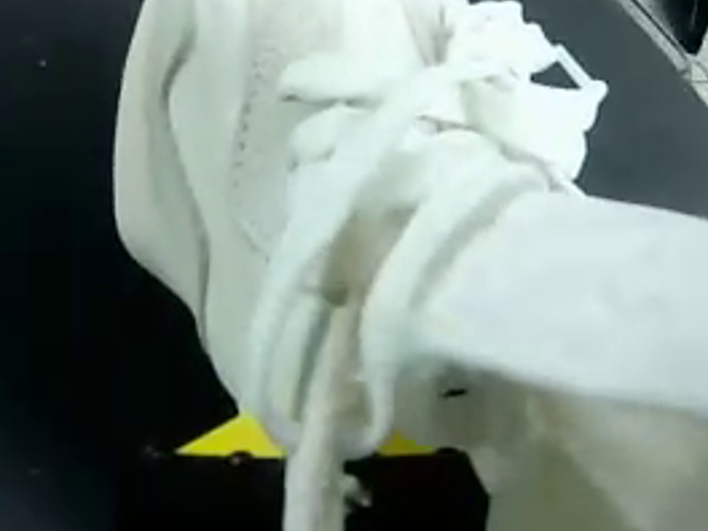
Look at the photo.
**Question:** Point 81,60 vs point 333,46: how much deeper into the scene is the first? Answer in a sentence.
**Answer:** Taking point 333,46 as the reference, point 81,60 is farther away by 92 millimetres.

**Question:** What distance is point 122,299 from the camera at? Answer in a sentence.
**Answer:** The distance from the camera to point 122,299 is 202 millimetres.

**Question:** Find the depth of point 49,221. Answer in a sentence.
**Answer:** The distance from the camera to point 49,221 comes out to 193 millimetres.

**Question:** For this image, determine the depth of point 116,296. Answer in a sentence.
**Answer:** Along the camera's viewing axis, point 116,296 is 201 millimetres out.

